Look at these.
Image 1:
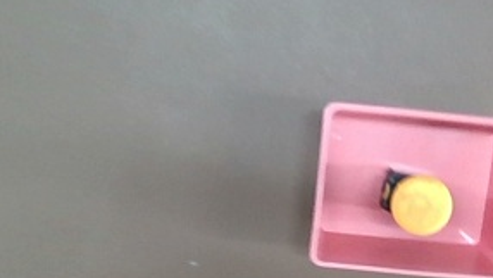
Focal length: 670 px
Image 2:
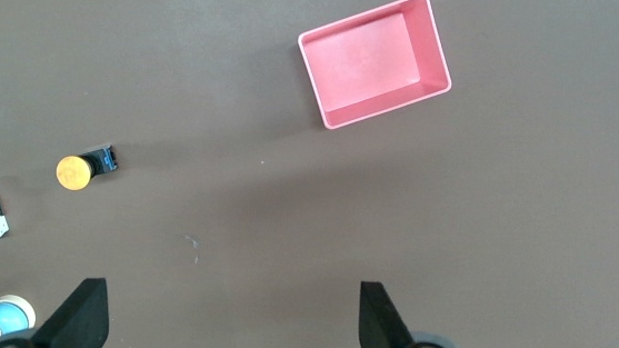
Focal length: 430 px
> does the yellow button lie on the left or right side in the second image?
left
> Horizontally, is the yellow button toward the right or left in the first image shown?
right
